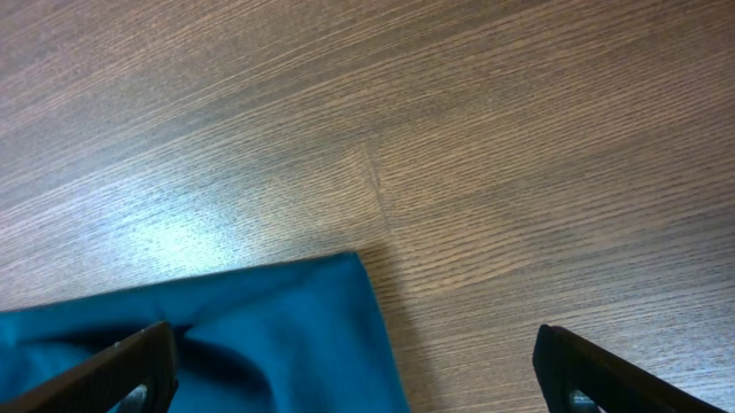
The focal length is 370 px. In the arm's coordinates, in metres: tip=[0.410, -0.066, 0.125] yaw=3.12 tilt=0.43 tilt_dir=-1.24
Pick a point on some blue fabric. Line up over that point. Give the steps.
Blue fabric: at (281, 339)
Where the gripper would land: (399, 256)
Gap right in the image ≈ -0.075 m
Gap up in the image ≈ -0.056 m
Image right, in the arm's axes = (cos(yaw), sin(yaw)) = (cos(3.12), sin(3.12)) = (-1.000, 0.022)
Image up, in the arm's axes = (-sin(yaw), cos(yaw)) = (-0.022, -1.000)
Move = gap right × image right + gap up × image up = -0.075 × (-1.000, 0.022) + (-0.056) × (-0.022, -1.000) = (0.076, 0.054) m
New position = tip + move = (0.410, -0.066) + (0.076, 0.054) = (0.486, -0.012) m
Length of the move = √(0.076² + 0.054²) = 0.093 m
Lined up before moving (within 0.02 m)? 0.093 ≥ 0.02, so no
